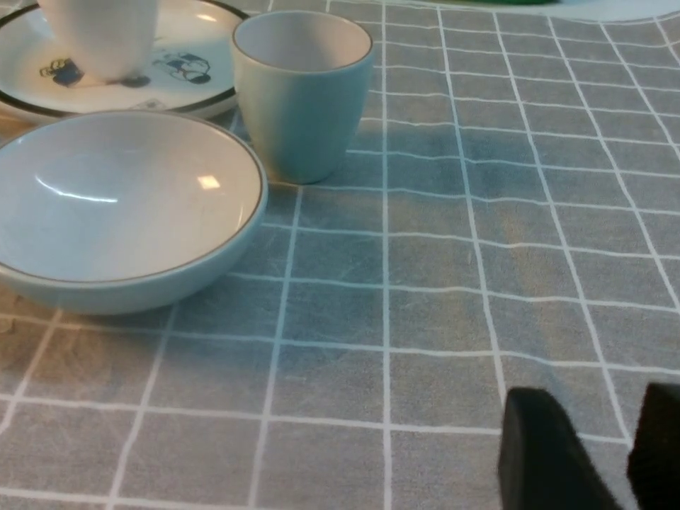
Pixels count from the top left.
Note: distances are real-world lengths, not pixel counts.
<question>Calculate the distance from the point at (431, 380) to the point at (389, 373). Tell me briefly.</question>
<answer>Around 0.018 m.</answer>
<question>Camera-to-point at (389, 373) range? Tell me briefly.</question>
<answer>Somewhere near 0.276 m.</answer>
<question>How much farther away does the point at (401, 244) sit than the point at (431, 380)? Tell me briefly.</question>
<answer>Approximately 0.064 m.</answer>
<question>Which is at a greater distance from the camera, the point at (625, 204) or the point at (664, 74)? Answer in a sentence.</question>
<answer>The point at (664, 74) is more distant.</answer>
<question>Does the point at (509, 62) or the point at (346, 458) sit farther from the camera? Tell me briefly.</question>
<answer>The point at (509, 62).</answer>
